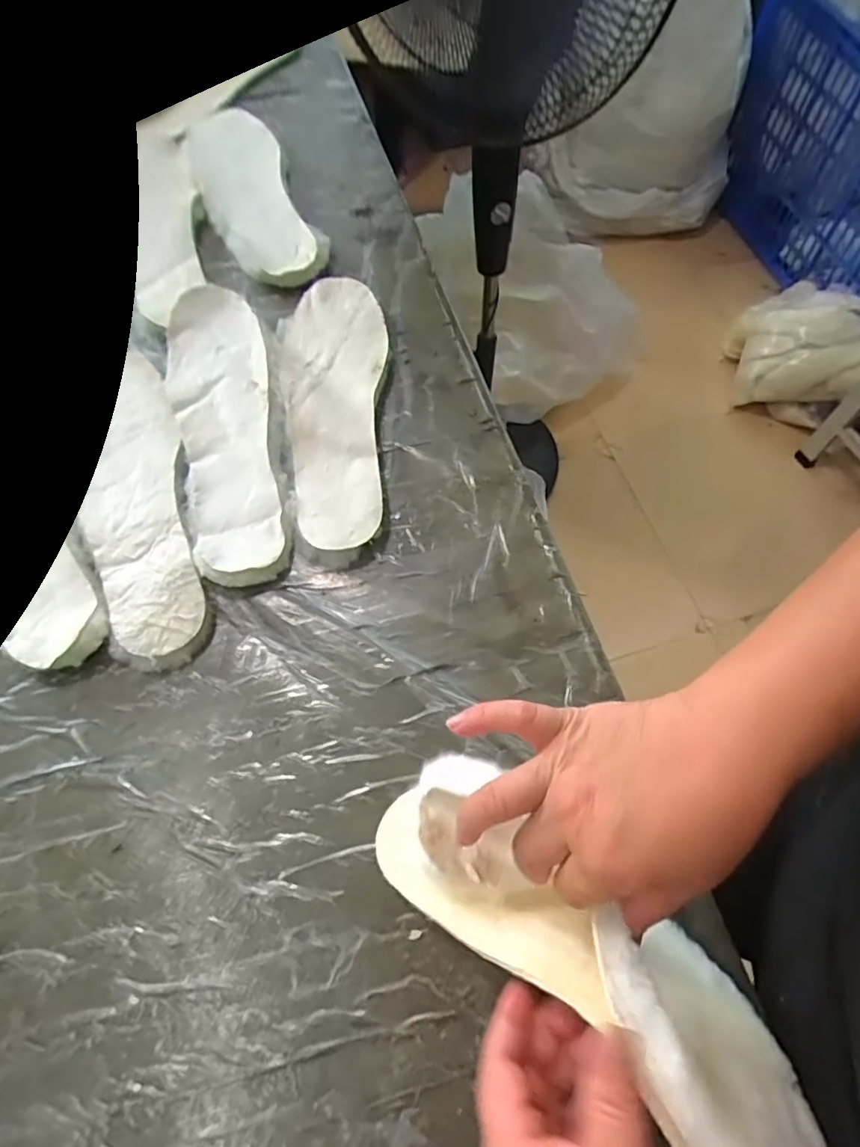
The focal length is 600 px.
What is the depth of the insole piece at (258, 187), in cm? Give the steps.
Edges: (210, 115), (299, 287)
Actual size ≈ 19.2 cm
Apparent size = sqrt((299 - 210)^2 + (287 - 115)^2) = 194 px
Distance from the camera = focal length * actual size / apparent size = 600 * 19.2 / 194 = 59.4 cm
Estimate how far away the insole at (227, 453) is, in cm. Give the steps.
Edges: (205, 285), (241, 588)
Actual size ≈ 24.6 cm
Apparent size = sqrt((241 - 205)^2 + (588 - 285)^2) = 305 px
Distance from the camera = focal length * actual size / apparent size = 600 * 24.6 / 305 = 48.4 cm
